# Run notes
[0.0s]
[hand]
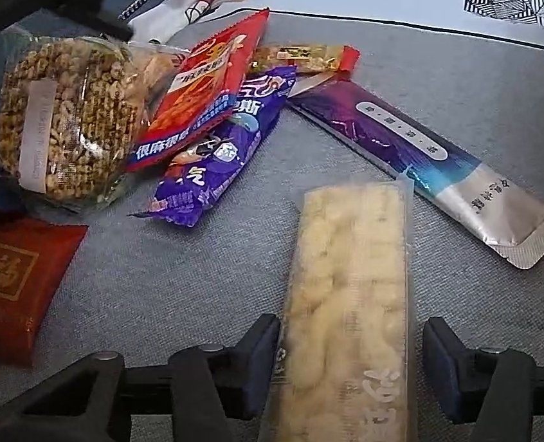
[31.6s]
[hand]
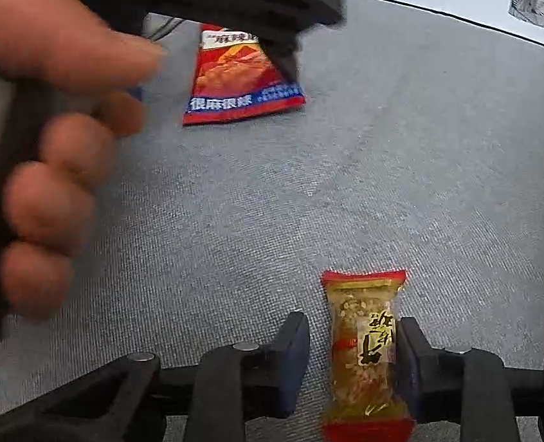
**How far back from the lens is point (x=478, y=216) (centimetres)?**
Roughly 19.7 cm

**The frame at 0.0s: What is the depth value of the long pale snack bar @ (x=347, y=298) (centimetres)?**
Roughly 13.1 cm

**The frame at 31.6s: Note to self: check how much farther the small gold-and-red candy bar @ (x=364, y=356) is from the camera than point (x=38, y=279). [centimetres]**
Roughly 2.4 cm

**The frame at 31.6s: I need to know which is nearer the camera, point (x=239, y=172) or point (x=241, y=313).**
Point (x=241, y=313)

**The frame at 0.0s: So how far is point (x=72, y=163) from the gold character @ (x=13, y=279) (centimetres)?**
Roughly 6.2 cm

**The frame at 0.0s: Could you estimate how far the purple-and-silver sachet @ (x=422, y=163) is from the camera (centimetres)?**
Roughly 20.2 cm

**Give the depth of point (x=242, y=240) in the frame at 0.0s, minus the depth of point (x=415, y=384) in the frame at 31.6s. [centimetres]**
11.5 cm

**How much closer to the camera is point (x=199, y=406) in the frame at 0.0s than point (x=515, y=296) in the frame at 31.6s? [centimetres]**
9.4 cm

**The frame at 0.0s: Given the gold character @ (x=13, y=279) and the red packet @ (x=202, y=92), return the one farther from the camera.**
The red packet

